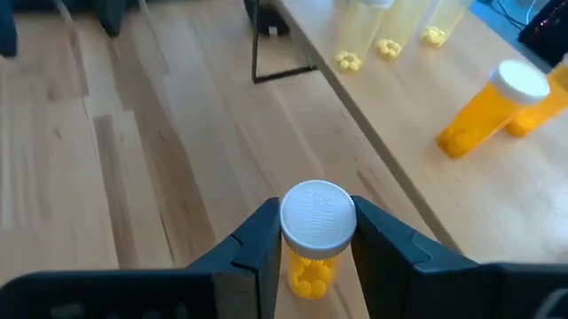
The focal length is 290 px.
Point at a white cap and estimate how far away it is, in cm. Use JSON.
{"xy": [318, 217], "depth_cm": 9.6}
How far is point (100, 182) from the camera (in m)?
0.30
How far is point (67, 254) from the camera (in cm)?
25.8
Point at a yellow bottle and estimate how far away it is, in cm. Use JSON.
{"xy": [516, 89], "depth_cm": 14.3}
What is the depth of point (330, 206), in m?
0.10
